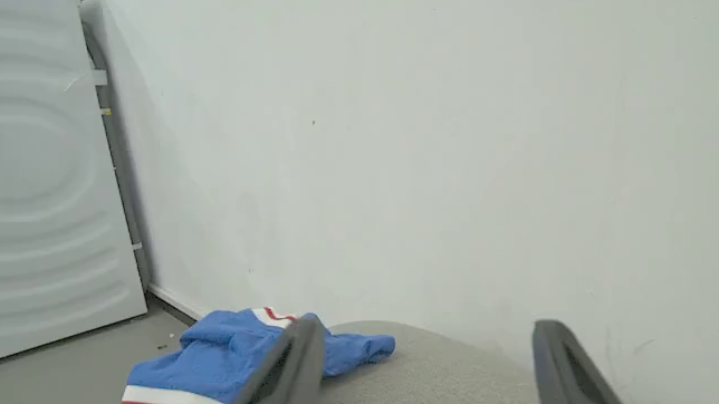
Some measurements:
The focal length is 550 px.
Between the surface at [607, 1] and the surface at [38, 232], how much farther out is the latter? The gap is 1.046 m.
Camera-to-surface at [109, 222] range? Looks like 1.660 m.
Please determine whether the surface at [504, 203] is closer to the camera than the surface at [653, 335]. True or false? false
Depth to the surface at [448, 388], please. Depth: 0.455 m.
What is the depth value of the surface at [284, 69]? It's about 0.971 m away.
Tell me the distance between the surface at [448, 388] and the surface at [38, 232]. I get 1.432 m.
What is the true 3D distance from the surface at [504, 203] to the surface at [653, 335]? roughly 0.226 m
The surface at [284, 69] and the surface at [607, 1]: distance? 0.574 m or so.
